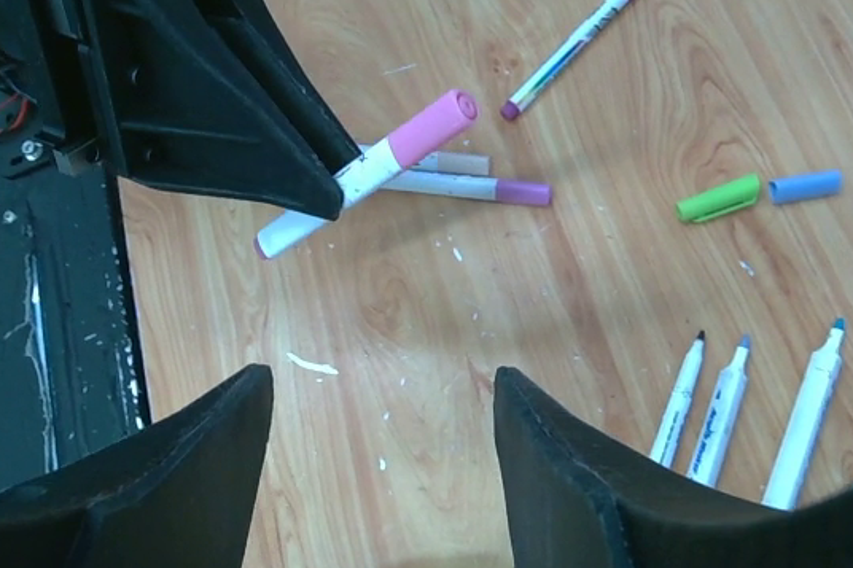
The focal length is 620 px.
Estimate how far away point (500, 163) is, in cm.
36.5
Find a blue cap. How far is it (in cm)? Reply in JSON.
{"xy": [814, 185], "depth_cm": 31.0}
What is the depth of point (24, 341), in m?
0.417
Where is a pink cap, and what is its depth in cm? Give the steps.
Pixel: (452, 113)
Edges: (394, 155), (472, 99)
Span in the image = √((472 − 394)² + (155 − 99)²) = 96 px
Physical span ≈ 3.0 cm
Distance = focal length × physical span / span in the image = 620 × 3.0 / 96 = 19.4 cm
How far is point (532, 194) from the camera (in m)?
0.346
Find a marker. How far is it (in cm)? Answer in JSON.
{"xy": [823, 365], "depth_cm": 29.2}
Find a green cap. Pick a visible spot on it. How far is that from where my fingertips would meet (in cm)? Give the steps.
Where the fingertips would meet: pixel (380, 383), depth ≈ 14.9 cm
Green cap: pixel (739, 193), depth ≈ 31.8 cm
Forward = object depth − fingertip depth = 31.8 − 14.9 = 16.9 cm
Right of the fingertips ≈ 17.8 cm
Down from the fingertips ≈ -7.5 cm
Total distance = √(forward² + right² + down²) = √(16.9² + 17.8² + (-7.5)²) = 25.7 cm
